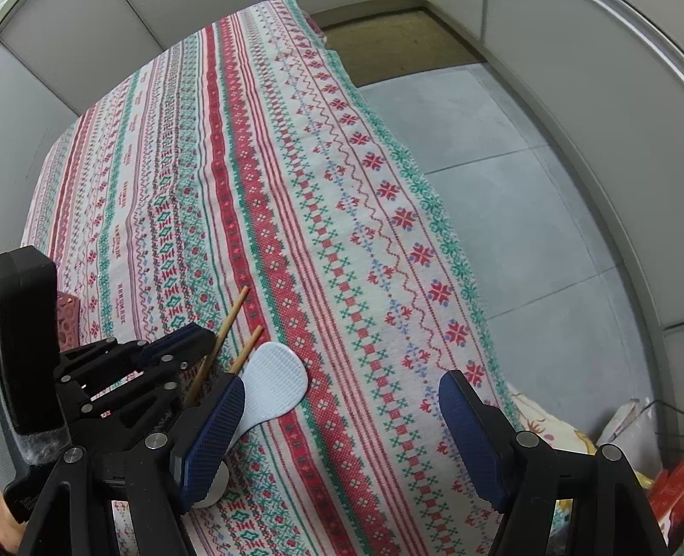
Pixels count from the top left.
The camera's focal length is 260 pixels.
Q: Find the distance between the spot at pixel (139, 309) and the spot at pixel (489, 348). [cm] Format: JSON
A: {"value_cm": 29.0}
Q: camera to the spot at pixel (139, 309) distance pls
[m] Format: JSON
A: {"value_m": 0.237}
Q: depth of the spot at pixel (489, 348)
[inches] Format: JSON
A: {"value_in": 7.5}
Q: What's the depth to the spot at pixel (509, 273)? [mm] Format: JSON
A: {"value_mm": 495}
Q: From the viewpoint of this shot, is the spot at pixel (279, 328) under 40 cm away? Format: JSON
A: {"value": true}
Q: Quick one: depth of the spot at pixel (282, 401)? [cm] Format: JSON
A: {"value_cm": 19.7}
